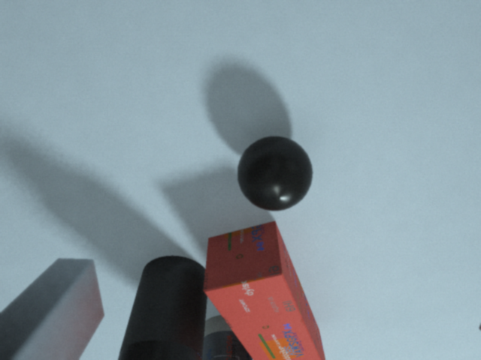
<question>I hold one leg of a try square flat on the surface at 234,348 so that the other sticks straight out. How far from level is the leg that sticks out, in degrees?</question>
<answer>About 0 deg</answer>
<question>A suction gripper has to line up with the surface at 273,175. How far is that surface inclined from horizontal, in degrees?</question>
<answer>About 35 deg</answer>
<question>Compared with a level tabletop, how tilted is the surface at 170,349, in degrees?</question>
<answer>About 90 deg</answer>
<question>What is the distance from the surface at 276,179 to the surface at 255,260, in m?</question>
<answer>About 0.069 m</answer>
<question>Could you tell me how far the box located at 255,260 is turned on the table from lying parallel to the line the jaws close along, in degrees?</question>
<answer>About 71 deg</answer>
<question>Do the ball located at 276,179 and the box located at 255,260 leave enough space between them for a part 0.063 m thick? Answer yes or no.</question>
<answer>No</answer>
